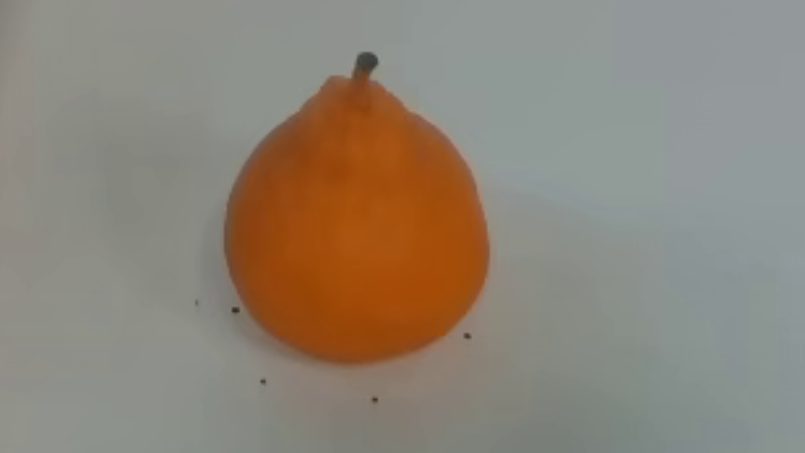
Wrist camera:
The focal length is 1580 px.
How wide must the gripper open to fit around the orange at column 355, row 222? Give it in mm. ~82 millimetres.
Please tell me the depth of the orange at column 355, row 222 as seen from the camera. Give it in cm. ~46.1 centimetres.
